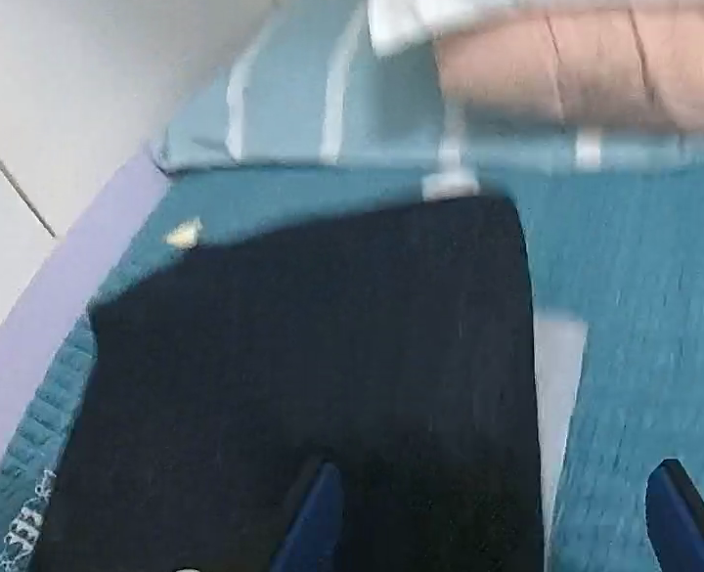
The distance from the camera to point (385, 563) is 21cm.
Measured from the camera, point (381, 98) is 49cm away.
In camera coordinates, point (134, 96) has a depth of 58cm.
